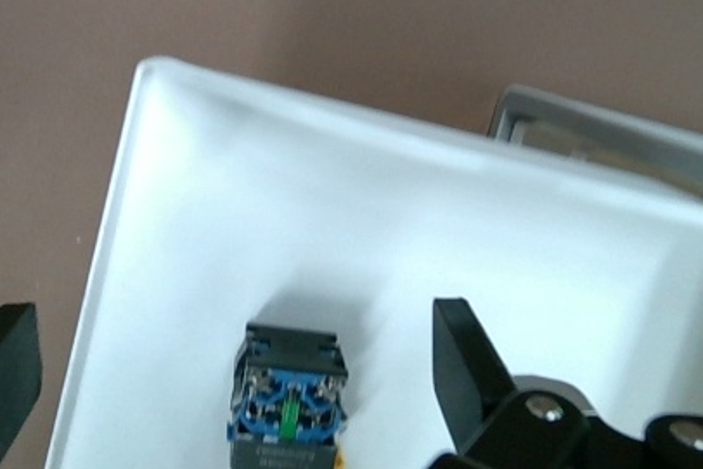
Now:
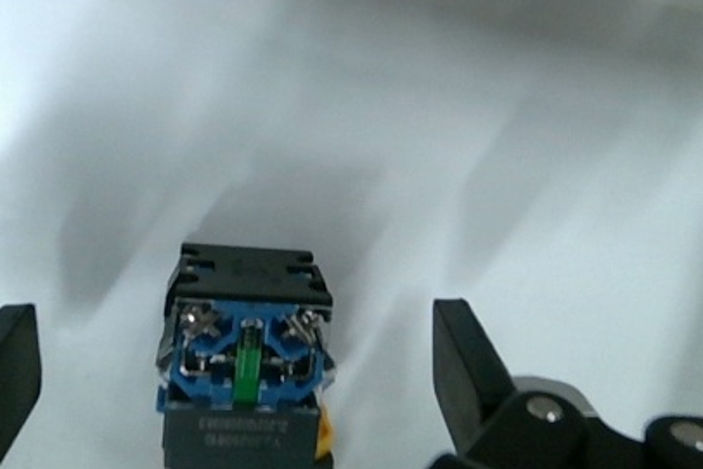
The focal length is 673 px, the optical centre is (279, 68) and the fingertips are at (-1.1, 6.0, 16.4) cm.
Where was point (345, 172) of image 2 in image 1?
[361, 283]
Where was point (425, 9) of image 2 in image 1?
[418, 182]
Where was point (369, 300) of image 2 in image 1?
[374, 372]
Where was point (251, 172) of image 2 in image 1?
[296, 280]
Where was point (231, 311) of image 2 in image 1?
[281, 377]
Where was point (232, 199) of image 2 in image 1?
[282, 298]
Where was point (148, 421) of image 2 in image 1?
[219, 447]
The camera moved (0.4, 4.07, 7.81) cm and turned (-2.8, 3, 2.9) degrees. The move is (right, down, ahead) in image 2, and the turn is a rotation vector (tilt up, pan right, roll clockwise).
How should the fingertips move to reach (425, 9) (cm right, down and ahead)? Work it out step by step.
Match in image 1: (418, 182)
Lens distortion: small
Corrected for the turn = (418, 182) rotated by (2.8, -3, -2.9) degrees = (385, 141)
Parallax in y = 141 - 9 = 132 px
Pixels from centre = 141 - 68 = 73 px
Depth = (focal length · move down - pixels from centre · move ahead) / parallax = (673 · 4.07 - 73 · 7.81) / 132 = (2739.11 - 570.13) / 132 = 2168.98 / 132 = 16.4 cm
Right of the camera = (x - centre x) · depth / focal length = (425 - 279) · 16.4 / 673 = 3.6 cm
Down from the camera = (y - centre y) · depth / focal length = (9 - 68) · 16.4 / 673 = -1.4 cm
From the fingertips = (right, down, depth) - fingertips = (3.6, -1.4, 16.4) - (-1.1, 6.0, 16.4) = (4.7, -7.4, 0.0) cm
Would closing now pinch that exact spot? no
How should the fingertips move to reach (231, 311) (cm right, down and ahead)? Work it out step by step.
Match in image 1: (281, 377)
Lens distortion: small, but the shift is too small to rely on once the turn is undone
Depth ≈ 13.9 cm
Right of the camera = (x - centre x) · depth / focal length = (231 - 279) · 13.9 / 673 = -1.0 cm
Down from the camera = (y - centre y) · depth / focal length = (311 - 68) · 13.9 / 673 = 5.0 cm
From the fingertips = (right, down, depth) - fingertips = (-1.0, 5.0, 13.9) - (-1.1, 6.0, 16.4) = (0.1, -1.0, -2.5) cm
Would closing now pinch that exact spot? maybe
